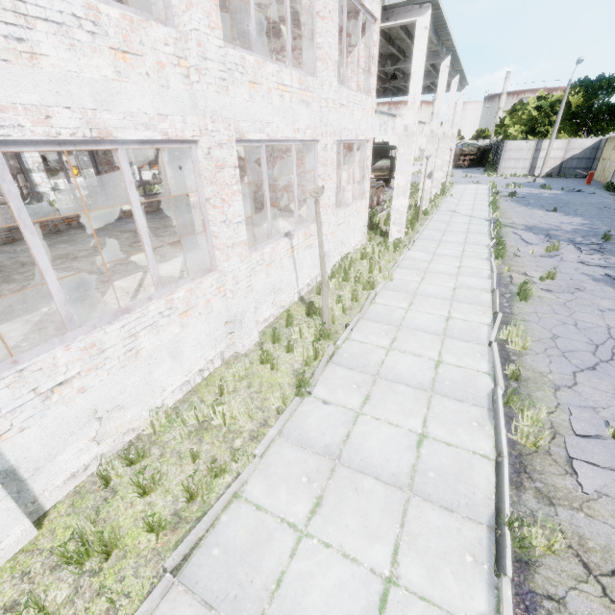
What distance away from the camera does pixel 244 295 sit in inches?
249

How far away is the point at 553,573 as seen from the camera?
318 cm

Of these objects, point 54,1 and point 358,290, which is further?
point 358,290

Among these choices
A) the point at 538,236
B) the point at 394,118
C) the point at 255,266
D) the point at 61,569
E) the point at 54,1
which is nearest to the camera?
the point at 54,1

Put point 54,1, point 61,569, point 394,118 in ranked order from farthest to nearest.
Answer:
point 394,118 > point 61,569 > point 54,1

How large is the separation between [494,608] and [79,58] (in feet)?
22.9

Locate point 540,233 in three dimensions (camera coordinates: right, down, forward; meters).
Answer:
(10.99, -3.51, 14.50)

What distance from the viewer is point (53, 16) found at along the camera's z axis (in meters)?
3.03

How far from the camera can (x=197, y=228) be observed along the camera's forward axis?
5.71 meters

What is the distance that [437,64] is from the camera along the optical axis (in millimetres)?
18844

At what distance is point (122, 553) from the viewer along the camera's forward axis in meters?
3.43

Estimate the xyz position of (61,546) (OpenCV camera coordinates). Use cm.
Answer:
(-252, 245, 315)

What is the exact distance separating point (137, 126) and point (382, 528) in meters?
5.80

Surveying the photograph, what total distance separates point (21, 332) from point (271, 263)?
4836 mm

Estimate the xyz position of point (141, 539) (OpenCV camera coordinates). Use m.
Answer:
(-1.92, 2.68, 3.56)

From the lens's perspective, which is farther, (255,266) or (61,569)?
(255,266)

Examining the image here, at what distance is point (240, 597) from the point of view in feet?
10.1

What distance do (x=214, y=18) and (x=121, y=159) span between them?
2526mm

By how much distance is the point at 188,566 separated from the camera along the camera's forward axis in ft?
10.9

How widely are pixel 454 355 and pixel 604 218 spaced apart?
57.6 feet

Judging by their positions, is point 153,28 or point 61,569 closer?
point 61,569

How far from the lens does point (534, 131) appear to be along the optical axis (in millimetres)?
33844

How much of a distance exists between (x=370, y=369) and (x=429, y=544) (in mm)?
3029
